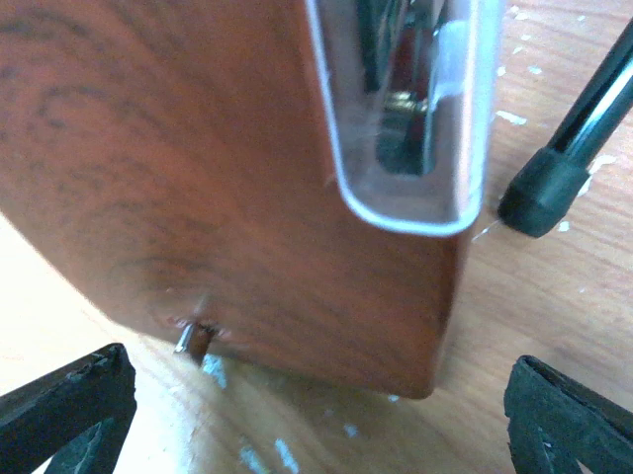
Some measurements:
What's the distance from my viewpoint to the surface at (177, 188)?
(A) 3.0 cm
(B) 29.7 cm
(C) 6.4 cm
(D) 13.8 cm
C
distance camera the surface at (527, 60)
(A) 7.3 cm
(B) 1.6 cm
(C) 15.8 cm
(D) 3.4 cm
C
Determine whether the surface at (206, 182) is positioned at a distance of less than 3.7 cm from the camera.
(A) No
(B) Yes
A
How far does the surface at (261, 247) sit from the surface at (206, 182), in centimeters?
1.6 cm
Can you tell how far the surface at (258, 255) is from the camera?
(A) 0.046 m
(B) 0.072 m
B
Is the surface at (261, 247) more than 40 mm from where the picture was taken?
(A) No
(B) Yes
B
